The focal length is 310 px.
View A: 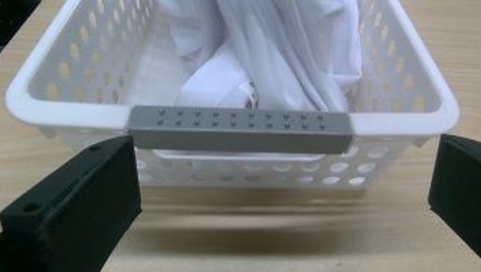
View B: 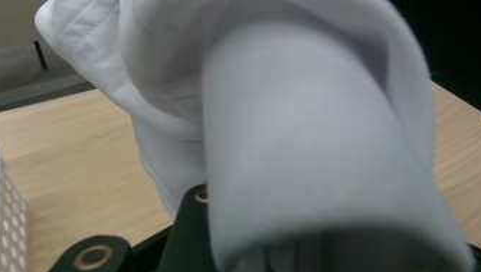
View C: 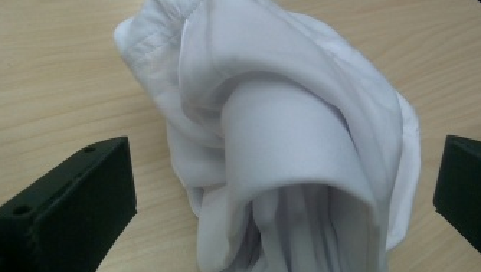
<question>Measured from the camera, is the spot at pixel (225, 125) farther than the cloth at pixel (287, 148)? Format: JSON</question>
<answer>{"estimate": true}</answer>
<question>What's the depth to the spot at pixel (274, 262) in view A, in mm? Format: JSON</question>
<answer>{"estimate_mm": 155}</answer>
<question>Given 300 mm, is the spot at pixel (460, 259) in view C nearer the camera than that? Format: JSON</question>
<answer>{"estimate": true}</answer>
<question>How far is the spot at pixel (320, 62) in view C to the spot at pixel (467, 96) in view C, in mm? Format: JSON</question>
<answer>{"estimate_mm": 253}</answer>
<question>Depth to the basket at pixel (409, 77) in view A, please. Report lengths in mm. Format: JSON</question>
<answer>{"estimate_mm": 146}</answer>
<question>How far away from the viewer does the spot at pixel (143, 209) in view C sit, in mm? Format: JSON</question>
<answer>{"estimate_mm": 178}</answer>
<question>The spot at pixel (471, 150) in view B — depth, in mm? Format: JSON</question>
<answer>{"estimate_mm": 359}</answer>
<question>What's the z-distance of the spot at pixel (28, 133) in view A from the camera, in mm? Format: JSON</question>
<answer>{"estimate_mm": 198}</answer>
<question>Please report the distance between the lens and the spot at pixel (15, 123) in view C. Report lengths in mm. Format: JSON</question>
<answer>{"estimate_mm": 195}</answer>
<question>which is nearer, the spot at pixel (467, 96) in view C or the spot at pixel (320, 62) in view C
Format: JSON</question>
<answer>{"estimate": "spot at pixel (320, 62) in view C"}</answer>
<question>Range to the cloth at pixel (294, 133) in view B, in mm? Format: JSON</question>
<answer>{"estimate_mm": 57}</answer>
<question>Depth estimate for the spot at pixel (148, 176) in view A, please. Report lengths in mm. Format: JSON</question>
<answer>{"estimate_mm": 163}</answer>
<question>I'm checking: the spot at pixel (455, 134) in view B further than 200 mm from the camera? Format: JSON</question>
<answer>{"estimate": true}</answer>
